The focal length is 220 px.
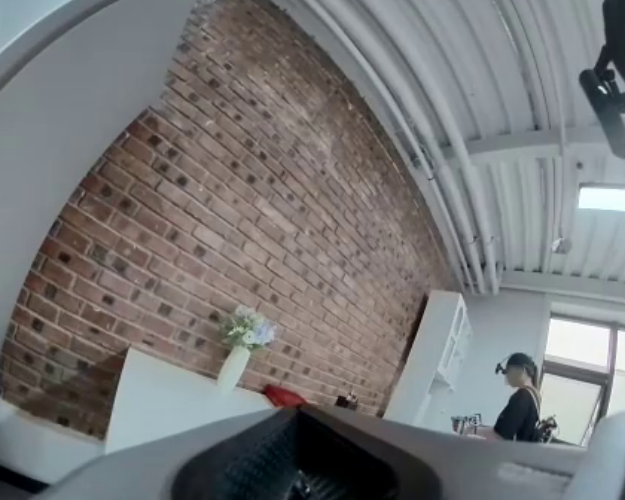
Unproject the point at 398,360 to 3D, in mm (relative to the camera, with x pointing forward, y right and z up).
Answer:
(1646, 718, -873)

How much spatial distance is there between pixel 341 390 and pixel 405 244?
3.739 feet

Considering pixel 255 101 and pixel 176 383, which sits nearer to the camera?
pixel 176 383

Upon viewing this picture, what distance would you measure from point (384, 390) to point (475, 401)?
4.644 feet

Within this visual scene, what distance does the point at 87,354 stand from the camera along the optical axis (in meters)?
0.467

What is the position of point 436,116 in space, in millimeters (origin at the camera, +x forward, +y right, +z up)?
(1653, 986, 1093)

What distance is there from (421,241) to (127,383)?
2.079 meters

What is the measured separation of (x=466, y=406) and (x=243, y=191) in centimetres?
295.9

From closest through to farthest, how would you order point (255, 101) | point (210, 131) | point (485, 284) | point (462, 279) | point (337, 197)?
point (210, 131), point (255, 101), point (337, 197), point (485, 284), point (462, 279)

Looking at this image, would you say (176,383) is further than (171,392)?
Yes

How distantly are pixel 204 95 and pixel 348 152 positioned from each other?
0.806 m

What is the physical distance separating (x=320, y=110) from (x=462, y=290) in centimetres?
284.2

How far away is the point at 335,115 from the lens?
49.36 inches

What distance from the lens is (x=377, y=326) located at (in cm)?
143.6

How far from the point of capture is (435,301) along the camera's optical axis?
5.849ft

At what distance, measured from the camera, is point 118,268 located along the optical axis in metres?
0.575

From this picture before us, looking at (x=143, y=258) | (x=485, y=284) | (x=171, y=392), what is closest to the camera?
(x=171, y=392)

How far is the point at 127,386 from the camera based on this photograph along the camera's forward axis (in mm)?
357

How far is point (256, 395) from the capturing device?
796 millimetres

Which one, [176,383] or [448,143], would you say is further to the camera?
[448,143]

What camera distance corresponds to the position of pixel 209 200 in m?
0.791

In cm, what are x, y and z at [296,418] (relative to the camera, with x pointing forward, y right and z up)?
(8.7, -0.6, -7.9)

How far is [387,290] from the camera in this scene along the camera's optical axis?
4.981ft
